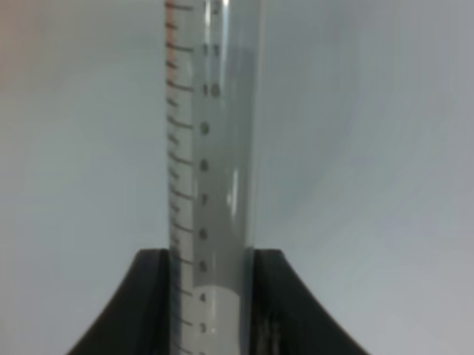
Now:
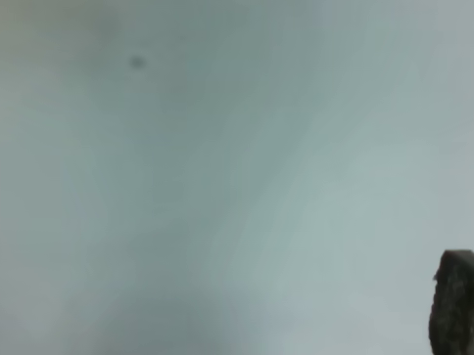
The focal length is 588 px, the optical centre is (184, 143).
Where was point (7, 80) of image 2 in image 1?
[104, 147]
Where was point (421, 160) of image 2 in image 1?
out of view
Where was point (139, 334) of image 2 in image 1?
out of view
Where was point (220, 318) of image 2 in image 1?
out of view
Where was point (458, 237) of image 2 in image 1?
out of view
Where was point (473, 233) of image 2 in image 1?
out of view
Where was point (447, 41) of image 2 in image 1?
out of view
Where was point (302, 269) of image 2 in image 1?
out of view
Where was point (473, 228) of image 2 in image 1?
out of view
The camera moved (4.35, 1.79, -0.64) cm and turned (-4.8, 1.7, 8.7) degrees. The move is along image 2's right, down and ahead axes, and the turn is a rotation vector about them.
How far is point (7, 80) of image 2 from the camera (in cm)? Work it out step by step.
Match in image 1: (104, 147)
Lens distortion: small
Without the rotation = (104, 147) rotated by (4.8, -1.7, -8.7) degrees = (84, 111)
Disparity in x = 84 − 7 = 77 px
Pixels from centre = 84 − 184 = -100 px
Depth = (focal length × move right − pixels from centre × move ahead) / disparity = (588 × 4.35 − (-100) × (-0.64)) / 77 = (2557.8 − 64) / 77 = 2493.8 / 77 = 32.4 cm
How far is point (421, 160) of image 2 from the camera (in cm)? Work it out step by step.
Match in image 1: out of view, so can't triangulate
Depth by eye ≈ 33.5 cm
